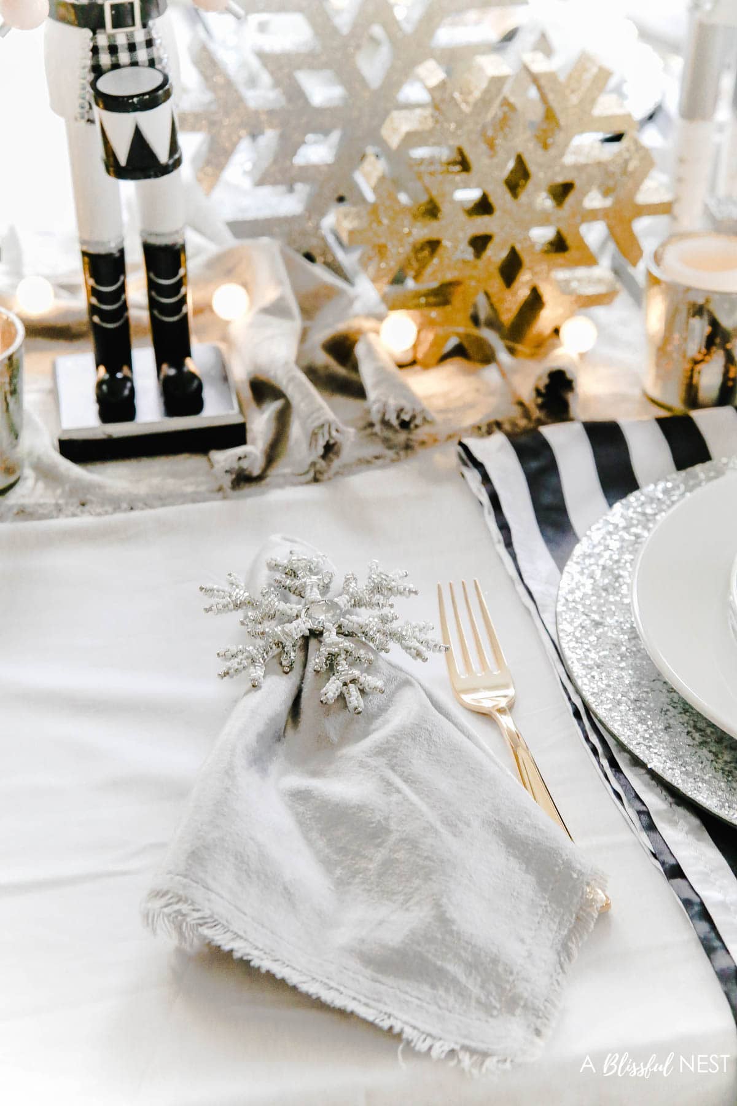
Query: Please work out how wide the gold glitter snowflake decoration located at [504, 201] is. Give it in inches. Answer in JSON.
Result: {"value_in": 7}
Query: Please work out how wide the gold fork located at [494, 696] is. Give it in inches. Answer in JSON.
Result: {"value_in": 1}
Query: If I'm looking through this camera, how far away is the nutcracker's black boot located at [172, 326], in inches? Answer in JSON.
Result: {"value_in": 37}
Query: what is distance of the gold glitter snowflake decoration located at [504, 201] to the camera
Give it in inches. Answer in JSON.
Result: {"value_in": 39}
